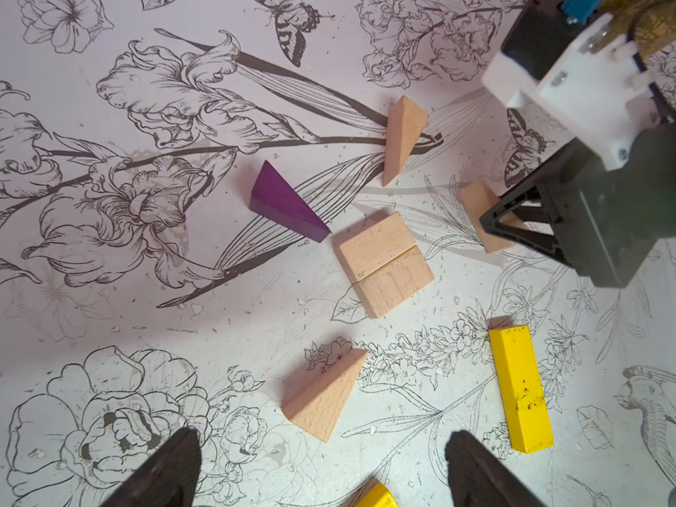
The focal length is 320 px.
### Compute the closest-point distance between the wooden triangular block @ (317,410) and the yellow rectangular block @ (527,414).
0.122 meters

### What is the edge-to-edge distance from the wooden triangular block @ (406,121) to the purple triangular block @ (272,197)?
0.074 meters

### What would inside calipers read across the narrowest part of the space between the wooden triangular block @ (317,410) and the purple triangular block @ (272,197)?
0.076 meters

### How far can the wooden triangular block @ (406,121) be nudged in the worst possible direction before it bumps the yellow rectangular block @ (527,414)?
0.145 meters

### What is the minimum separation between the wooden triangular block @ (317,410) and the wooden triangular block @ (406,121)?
0.130 meters

